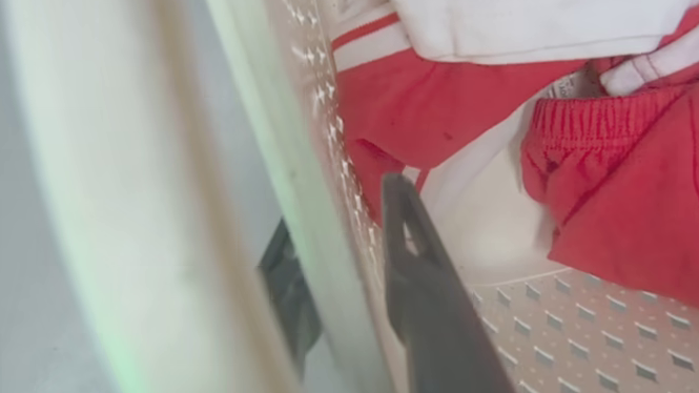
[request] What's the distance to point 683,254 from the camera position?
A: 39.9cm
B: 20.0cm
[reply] B
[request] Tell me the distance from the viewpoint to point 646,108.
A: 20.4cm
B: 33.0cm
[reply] A
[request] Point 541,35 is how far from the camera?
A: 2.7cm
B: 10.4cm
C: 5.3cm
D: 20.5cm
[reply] D
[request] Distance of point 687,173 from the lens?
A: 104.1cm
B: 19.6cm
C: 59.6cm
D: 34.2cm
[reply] B
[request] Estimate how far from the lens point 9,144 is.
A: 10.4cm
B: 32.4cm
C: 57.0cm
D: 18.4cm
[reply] B
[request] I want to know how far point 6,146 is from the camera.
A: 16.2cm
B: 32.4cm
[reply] B
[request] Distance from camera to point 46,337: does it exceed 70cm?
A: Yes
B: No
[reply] B
